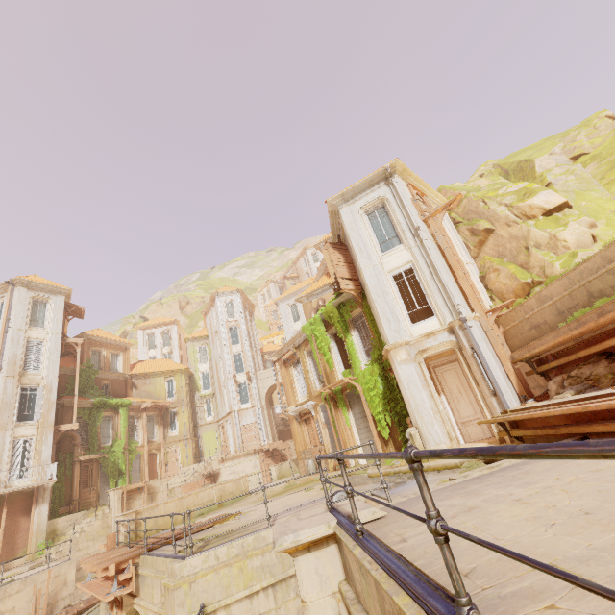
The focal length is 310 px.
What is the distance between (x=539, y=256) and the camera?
541 inches

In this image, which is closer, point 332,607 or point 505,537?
point 505,537

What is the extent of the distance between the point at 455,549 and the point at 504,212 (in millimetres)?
17233

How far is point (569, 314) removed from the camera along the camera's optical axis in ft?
33.7

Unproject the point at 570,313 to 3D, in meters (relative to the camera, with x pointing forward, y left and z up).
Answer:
(10.24, -8.75, -0.21)

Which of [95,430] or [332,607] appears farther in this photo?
[95,430]

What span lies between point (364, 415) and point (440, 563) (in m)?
15.3

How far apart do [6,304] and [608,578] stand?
35.2 metres

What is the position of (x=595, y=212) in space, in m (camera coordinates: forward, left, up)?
(14.13, -13.23, 4.35)

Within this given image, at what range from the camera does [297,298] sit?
25.7m

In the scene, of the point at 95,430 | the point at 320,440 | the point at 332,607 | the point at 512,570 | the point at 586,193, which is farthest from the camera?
the point at 95,430

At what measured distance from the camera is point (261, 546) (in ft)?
26.7

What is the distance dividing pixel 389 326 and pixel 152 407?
3206cm

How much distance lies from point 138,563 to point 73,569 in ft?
41.7

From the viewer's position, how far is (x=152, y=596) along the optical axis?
848 cm

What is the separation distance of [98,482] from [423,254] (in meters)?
32.7

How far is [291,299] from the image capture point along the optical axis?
1646 inches

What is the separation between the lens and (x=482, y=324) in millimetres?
12008

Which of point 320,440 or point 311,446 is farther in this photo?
point 311,446

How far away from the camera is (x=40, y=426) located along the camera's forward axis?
912 inches

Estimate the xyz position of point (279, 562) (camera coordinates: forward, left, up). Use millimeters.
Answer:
(8047, 742, -6676)

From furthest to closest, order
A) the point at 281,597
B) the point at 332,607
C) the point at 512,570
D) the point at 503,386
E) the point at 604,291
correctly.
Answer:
the point at 503,386
the point at 604,291
the point at 281,597
the point at 332,607
the point at 512,570

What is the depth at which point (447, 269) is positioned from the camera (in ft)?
43.2
